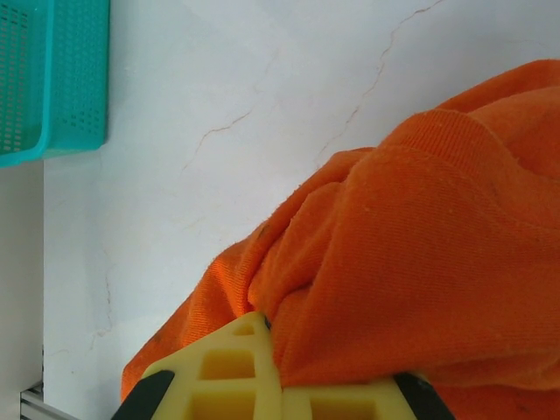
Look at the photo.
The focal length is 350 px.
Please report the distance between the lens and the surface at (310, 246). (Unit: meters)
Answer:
0.074m.
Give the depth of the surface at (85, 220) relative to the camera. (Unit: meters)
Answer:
0.551m.
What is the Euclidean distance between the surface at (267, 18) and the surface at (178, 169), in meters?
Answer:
0.207m.
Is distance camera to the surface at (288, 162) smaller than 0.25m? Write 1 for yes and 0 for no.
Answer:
0
